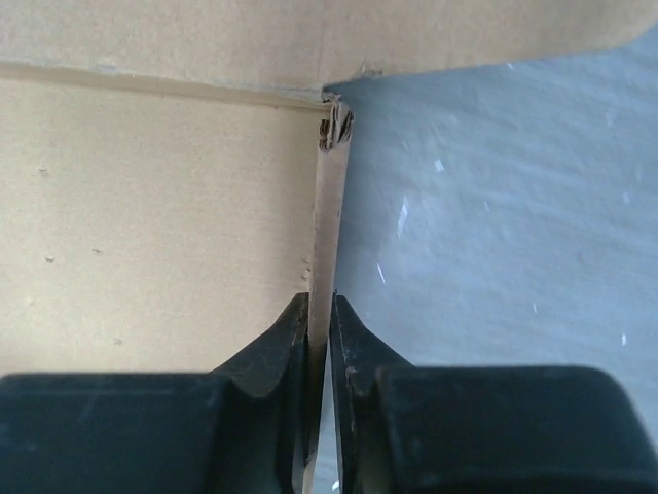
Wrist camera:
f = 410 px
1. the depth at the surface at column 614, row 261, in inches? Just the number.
6.6
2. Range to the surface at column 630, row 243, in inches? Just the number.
6.5
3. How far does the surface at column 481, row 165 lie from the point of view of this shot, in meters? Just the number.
0.154
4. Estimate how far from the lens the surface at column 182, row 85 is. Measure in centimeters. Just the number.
13.8
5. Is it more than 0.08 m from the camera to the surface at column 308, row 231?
Yes
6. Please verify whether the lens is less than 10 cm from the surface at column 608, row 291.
No
